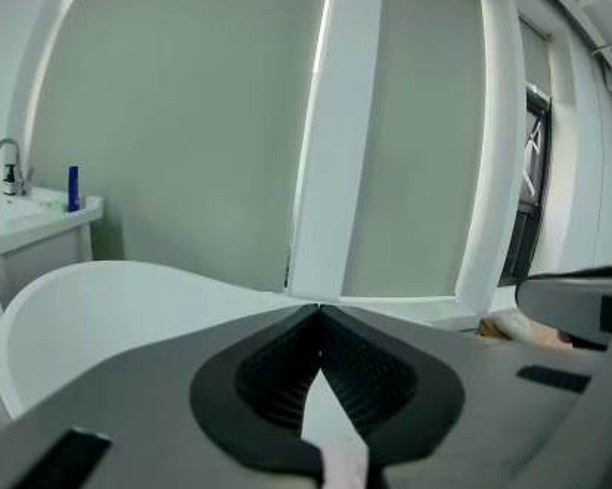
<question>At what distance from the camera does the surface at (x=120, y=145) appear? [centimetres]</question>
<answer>Approximately 78.7 centimetres.</answer>
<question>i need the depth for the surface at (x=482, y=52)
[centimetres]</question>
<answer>Approximately 77.6 centimetres.</answer>
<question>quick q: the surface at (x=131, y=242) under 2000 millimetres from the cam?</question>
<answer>Yes.</answer>
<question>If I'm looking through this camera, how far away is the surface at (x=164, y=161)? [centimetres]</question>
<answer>Approximately 83.9 centimetres.</answer>
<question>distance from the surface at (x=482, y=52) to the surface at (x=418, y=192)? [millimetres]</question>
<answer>Approximately 1017 millimetres.</answer>
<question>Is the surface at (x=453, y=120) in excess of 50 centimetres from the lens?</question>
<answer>Yes.</answer>
